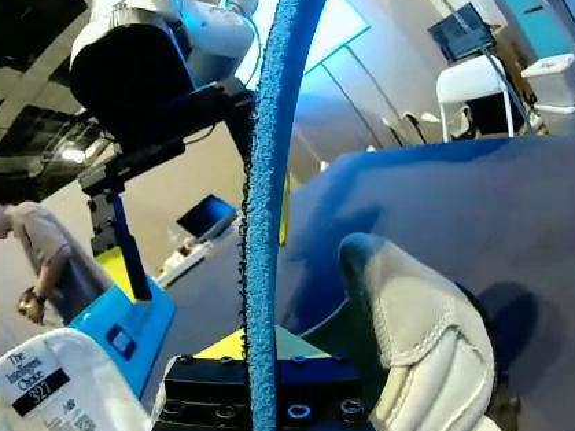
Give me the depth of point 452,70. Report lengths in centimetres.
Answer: 99.8 centimetres
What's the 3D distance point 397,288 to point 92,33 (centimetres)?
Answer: 17.9 centimetres
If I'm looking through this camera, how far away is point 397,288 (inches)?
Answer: 3.1 inches
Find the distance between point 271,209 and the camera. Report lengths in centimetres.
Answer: 6.0 centimetres
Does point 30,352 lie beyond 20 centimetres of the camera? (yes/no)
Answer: No
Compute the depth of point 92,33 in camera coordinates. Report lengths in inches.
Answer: 4.1 inches
